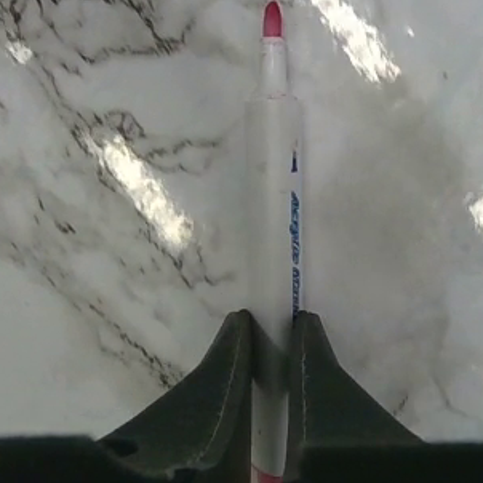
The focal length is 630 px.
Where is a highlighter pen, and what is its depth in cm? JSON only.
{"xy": [272, 114], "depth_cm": 14.1}
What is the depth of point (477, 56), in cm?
13.9
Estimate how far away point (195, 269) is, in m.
0.152
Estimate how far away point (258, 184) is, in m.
0.145
